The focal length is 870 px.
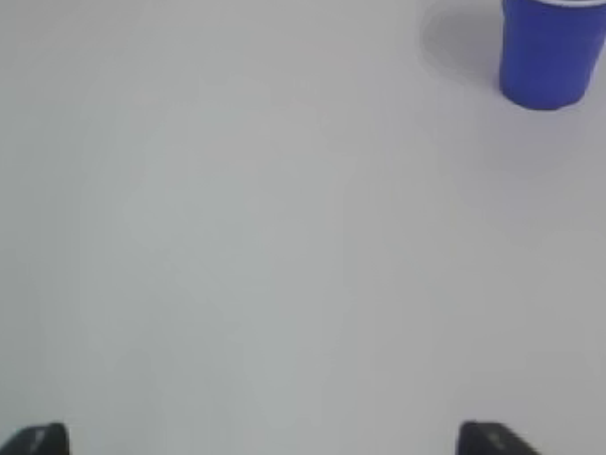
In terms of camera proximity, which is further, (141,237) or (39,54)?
(39,54)

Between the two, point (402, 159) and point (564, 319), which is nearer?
point (564, 319)

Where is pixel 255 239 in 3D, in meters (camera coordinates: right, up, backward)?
(-0.026, -0.006, -0.465)

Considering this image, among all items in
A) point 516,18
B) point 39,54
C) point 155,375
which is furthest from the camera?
point 39,54

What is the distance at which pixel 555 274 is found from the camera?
44.3 centimetres

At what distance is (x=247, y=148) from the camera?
0.51 meters

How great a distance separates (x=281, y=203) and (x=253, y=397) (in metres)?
0.12

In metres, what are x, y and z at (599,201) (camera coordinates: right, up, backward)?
(0.155, 0.013, -0.474)

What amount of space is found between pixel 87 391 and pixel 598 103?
33.1 centimetres

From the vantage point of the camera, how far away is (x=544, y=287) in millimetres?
439

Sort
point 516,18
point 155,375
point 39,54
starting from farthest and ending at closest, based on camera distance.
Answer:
point 39,54 → point 516,18 → point 155,375

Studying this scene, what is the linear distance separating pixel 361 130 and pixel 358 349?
0.15 metres

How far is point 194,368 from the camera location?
0.41 m

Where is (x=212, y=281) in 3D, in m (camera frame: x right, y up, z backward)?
(-0.047, -0.028, -0.446)

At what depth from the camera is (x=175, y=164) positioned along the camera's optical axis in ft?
1.65

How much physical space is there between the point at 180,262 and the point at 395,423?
14.2 cm

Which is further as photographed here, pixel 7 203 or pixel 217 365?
pixel 7 203

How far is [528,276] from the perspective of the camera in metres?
0.44

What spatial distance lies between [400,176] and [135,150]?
15.5 cm

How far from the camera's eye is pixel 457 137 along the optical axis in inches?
20.06

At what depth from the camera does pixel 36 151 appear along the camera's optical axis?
0.51 meters

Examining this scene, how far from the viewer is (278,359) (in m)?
0.41

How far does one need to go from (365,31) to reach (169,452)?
315 millimetres
